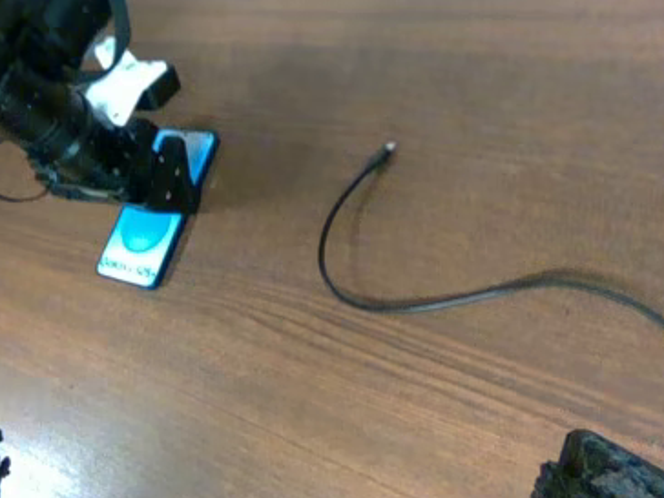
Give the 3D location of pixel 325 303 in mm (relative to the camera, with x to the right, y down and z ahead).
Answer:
(-6, 41, 453)

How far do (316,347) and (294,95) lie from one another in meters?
0.240

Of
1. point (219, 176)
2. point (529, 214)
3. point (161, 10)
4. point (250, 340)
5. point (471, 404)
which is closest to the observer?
point (471, 404)

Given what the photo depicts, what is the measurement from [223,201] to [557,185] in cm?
27.2

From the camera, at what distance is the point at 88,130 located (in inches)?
16.41

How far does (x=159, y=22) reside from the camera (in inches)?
25.93

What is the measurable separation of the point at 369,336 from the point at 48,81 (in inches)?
11.25

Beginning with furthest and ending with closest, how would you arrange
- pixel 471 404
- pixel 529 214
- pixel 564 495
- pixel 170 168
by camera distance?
1. pixel 170 168
2. pixel 529 214
3. pixel 471 404
4. pixel 564 495

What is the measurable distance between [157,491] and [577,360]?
0.309 metres

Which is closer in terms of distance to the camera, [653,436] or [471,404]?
[653,436]

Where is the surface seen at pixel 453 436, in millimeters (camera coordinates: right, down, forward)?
(76, 120, 388)

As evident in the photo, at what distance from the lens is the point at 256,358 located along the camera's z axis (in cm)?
45.4

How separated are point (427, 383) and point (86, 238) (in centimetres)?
35.7

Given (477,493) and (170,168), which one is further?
(170,168)

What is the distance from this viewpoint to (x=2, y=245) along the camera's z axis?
23.66 inches

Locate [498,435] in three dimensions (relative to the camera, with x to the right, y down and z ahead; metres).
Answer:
(0.103, 0.116, 0.381)

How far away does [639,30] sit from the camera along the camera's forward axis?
1.501 ft

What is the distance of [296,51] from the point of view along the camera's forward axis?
1.864ft

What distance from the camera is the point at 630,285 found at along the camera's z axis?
1.279 feet

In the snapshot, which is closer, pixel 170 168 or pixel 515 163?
pixel 515 163

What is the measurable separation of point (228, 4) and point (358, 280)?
36.4cm

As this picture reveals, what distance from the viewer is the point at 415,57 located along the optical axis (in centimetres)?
51.7

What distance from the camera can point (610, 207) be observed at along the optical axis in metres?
0.413
